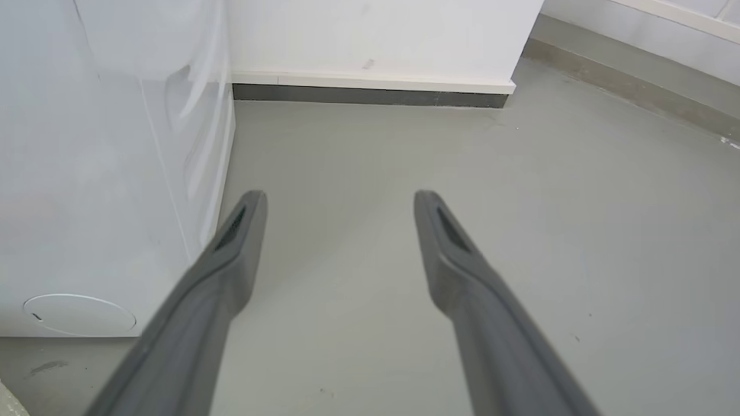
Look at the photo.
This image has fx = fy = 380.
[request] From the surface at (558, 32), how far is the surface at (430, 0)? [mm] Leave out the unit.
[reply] 754
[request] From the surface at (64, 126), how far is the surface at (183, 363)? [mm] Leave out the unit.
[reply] 237
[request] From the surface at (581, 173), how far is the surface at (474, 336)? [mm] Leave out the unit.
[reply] 898
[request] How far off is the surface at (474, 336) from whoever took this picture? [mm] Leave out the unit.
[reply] 79
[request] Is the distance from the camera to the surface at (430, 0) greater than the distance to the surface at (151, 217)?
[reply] Yes
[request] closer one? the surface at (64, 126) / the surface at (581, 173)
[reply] surface at (64, 126)
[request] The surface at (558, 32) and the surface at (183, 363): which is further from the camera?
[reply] surface at (558, 32)
